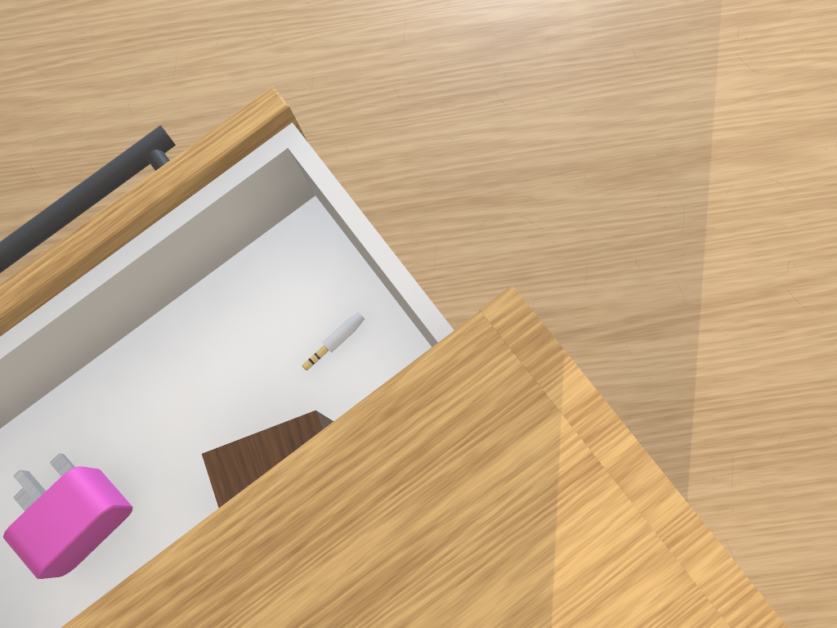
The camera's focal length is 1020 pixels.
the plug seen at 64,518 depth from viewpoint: 0.429 m
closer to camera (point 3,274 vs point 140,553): point 140,553
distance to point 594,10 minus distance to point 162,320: 0.345 m
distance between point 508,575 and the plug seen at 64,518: 0.196 m
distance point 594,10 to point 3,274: 0.522 m
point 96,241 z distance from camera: 0.408 m
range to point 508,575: 0.351 m
